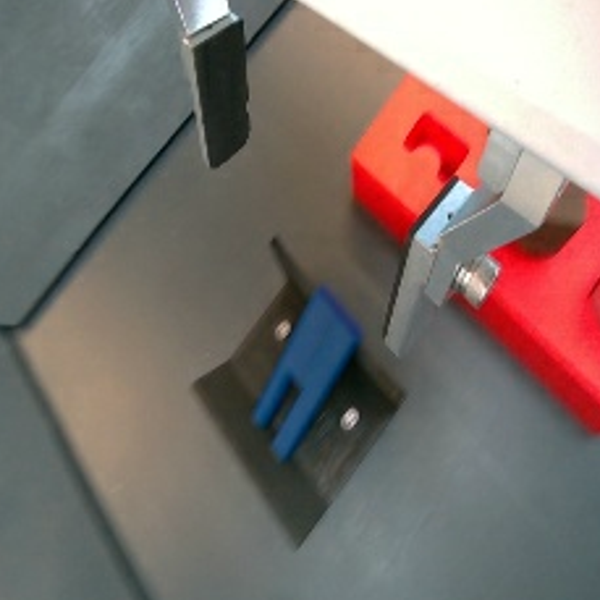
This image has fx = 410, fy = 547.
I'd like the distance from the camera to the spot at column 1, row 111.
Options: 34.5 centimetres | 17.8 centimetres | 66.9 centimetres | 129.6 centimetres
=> 34.5 centimetres
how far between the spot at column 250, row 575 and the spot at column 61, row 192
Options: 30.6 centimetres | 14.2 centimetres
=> 30.6 centimetres
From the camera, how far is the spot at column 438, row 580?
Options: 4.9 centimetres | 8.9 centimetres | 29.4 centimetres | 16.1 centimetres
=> 29.4 centimetres
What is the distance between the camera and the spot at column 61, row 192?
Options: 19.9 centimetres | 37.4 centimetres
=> 37.4 centimetres
